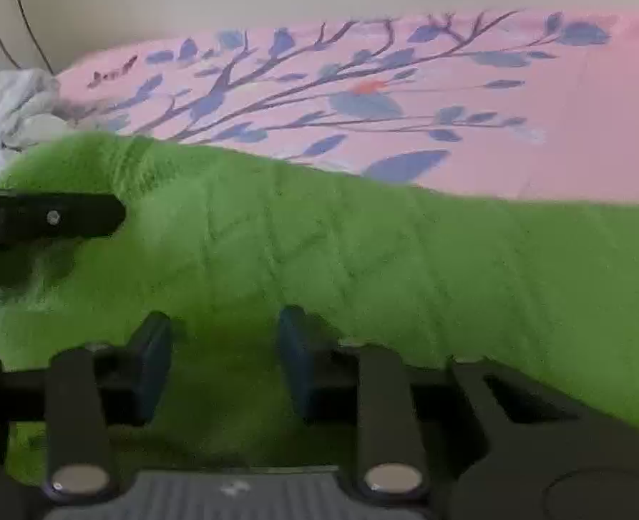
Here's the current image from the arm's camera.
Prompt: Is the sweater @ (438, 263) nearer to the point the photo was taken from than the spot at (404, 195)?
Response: Yep.

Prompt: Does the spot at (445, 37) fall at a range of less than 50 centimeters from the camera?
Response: Yep.

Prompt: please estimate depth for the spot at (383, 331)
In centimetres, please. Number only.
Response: 13.3

